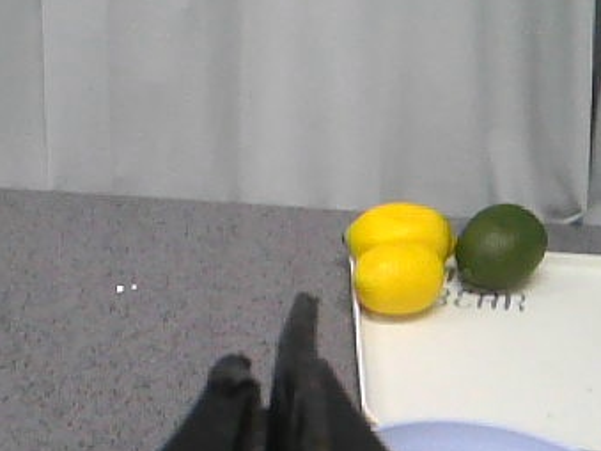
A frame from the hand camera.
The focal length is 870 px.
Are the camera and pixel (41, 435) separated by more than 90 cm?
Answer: No.
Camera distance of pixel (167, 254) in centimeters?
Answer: About 74.8 cm.
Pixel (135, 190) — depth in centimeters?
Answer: About 84.9 cm.
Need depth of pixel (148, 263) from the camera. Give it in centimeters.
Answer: About 73.3 cm.
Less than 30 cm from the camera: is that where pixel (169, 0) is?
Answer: No.
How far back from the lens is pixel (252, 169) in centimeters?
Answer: About 84.2 cm.
